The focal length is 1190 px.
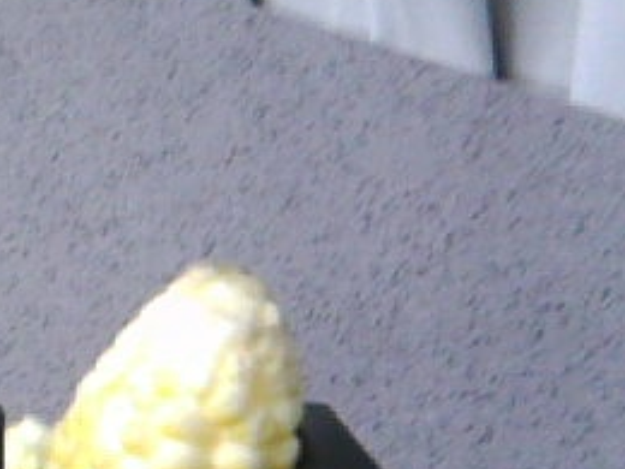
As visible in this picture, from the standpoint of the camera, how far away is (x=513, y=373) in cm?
39.6

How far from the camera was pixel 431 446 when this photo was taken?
38.3cm

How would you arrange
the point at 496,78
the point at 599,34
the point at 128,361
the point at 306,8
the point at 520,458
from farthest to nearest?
the point at 306,8, the point at 496,78, the point at 599,34, the point at 520,458, the point at 128,361

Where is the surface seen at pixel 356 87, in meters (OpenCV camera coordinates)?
(0.018, -0.060, 0.491)

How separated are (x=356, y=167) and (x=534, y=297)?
8.8cm

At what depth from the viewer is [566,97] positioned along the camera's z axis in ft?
1.538

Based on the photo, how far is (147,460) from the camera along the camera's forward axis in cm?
10.0

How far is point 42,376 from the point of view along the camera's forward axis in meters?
0.417

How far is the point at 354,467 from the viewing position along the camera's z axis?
0.340 ft

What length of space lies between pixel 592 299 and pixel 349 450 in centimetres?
31.5

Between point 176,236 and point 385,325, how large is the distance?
9.0 centimetres

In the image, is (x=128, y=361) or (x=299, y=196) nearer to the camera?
(x=128, y=361)

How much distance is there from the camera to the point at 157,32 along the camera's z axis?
533 millimetres

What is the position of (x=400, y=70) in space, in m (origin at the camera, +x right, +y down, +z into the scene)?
(0.035, -0.067, 0.494)

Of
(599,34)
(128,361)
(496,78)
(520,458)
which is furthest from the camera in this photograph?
(496,78)

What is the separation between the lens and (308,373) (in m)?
0.406

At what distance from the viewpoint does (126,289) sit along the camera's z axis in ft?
1.439

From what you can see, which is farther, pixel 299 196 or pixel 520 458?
pixel 299 196

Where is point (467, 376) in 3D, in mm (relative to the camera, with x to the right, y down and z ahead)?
(49, 46, 398)

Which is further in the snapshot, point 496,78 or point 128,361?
point 496,78

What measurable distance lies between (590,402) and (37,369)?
0.185m

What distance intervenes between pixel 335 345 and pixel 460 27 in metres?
0.141
